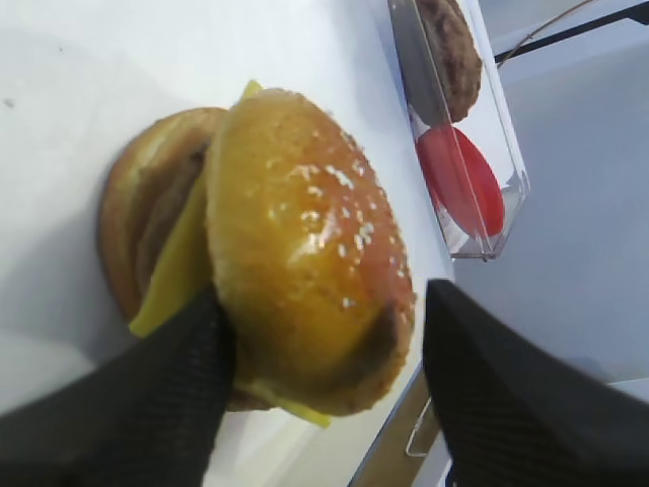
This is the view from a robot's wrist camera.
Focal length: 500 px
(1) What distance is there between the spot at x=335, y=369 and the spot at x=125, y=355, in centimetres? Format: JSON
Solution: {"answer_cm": 4.3}
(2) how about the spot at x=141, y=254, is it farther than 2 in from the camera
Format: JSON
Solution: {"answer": true}
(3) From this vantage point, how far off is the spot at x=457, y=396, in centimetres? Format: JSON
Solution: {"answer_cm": 9.7}
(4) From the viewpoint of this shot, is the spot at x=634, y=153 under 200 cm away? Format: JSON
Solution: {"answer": true}
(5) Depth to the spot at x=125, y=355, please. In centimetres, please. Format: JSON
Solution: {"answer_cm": 8.4}
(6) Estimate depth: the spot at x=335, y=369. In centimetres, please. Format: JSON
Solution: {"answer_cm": 10.7}
